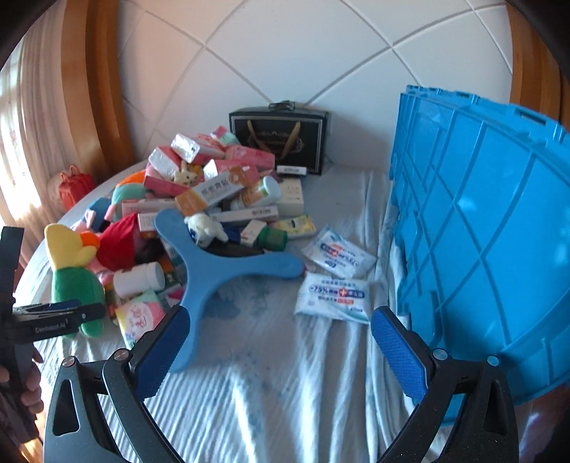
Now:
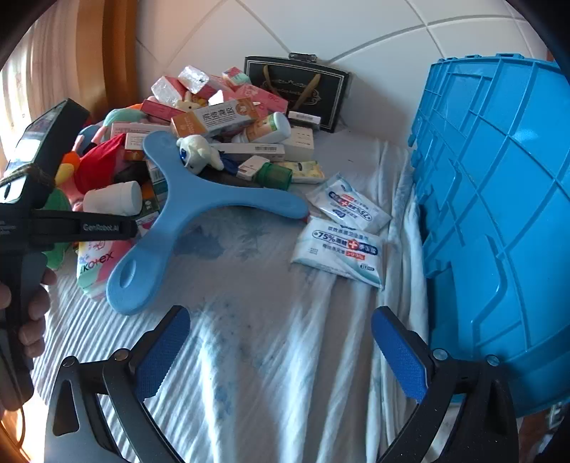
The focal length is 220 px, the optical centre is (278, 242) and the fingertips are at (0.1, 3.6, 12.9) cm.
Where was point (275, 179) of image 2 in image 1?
[273, 243]
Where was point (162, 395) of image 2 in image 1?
[208, 426]
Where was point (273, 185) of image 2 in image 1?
[272, 248]
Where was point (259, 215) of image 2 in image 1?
[264, 276]
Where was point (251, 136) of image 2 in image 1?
[247, 202]
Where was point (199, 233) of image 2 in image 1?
[217, 297]
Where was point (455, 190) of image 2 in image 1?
[418, 243]
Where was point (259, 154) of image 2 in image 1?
[256, 218]
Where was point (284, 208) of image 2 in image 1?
[284, 270]
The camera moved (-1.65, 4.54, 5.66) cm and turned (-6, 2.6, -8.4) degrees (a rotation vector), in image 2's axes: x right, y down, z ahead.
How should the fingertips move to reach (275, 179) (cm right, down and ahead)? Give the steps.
Match in image 1: (273, 243)
Lens distortion: small
Without the rotation = (273, 243) rotated by (6, -2.6, 8.4) degrees = (265, 218)
Parallax in y = 218 − 179 = 39 px
Pixels from centre = 218 − 242 = -24 px
Depth = (focal length × move down − pixels from centre × move ahead) / parallax = (220 × 4.54 − (-24) × 5.66) / 39 = (998.8 − (-135.84)) / 39 = 1134.64 / 39 = 29.1 cm
Right of the camera ≈ -0.3 cm
Down from the camera ≈ -8.7 cm
From the fingertips = (right, down, depth) − fingertips = (-0.3, -8.7, 29.1) − (0.1, 3.6, 12.9) = (-0.4, -12.3, 16.2) cm
If I closed now, would that point be between the fingertips? no
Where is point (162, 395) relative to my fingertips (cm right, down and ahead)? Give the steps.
Match in image 1: (208, 426)
Lens distortion: too large to triangulate
Estimated depth ≈ 13.6 cm
Right of the camera ≈ -10.0 cm
Down from the camera ≈ 13.3 cm
From the fingertips = (right, down, depth) − fingertips = (-10.0, 13.3, 13.6) − (0.1, 3.6, 12.9) = (-10.1, 9.7, 0.7) cm
If I closed now, would that point be between the fingertips? no
